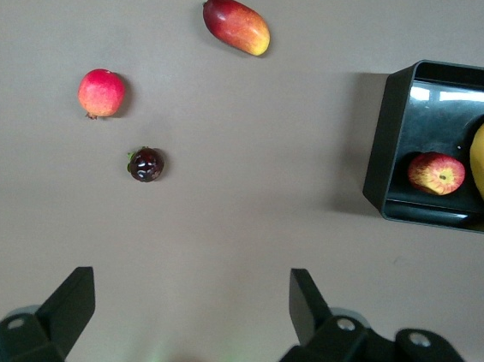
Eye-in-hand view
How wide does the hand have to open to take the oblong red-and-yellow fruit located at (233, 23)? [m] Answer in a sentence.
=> The breadth of the oblong red-and-yellow fruit located at (233, 23) is about 0.063 m.
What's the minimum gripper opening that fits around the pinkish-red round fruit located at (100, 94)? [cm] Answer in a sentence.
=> From the image, the width of the pinkish-red round fruit located at (100, 94) is estimated at 7.2 cm.
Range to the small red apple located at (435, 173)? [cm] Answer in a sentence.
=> The small red apple located at (435, 173) is at a depth of 52.8 cm.
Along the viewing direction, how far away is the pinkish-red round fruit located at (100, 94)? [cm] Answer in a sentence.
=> Measured from the camera, the pinkish-red round fruit located at (100, 94) is 53.6 cm away.
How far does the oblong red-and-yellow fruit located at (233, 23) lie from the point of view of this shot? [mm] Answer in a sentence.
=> In camera coordinates, the oblong red-and-yellow fruit located at (233, 23) has a depth of 517 mm.
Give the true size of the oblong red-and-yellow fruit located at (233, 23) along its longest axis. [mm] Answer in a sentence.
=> The true length of the oblong red-and-yellow fruit located at (233, 23), not its pixel size, is 118 mm.
